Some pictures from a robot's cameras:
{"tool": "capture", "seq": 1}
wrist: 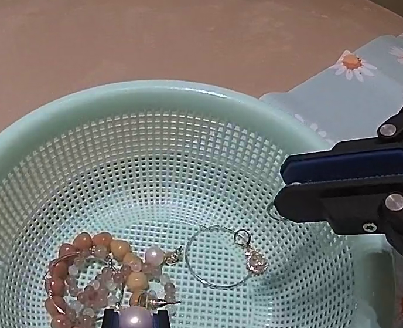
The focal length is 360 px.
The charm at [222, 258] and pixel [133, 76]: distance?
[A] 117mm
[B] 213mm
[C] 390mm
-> [B]
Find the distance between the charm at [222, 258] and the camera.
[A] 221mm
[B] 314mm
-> [A]
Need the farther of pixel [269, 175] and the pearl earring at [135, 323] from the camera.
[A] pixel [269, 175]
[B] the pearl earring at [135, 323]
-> [A]
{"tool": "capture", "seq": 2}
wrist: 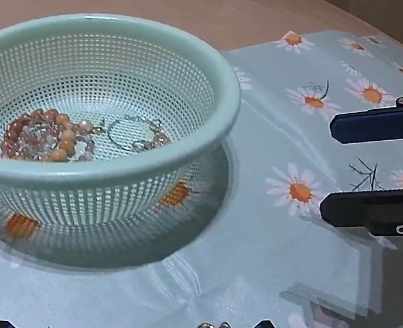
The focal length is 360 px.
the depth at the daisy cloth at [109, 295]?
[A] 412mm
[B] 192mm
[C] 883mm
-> [B]
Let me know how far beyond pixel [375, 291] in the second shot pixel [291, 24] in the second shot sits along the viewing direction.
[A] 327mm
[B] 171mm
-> [A]
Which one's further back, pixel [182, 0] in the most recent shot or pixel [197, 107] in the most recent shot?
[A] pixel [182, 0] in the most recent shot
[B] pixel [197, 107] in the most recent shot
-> [A]
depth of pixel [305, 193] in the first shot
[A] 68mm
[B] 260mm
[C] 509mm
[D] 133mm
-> [D]
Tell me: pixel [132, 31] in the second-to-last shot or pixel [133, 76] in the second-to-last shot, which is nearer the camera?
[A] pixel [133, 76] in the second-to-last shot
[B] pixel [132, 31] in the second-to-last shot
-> [A]
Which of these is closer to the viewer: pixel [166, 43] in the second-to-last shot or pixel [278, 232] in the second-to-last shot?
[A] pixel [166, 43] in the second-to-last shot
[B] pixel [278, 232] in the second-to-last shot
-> [B]
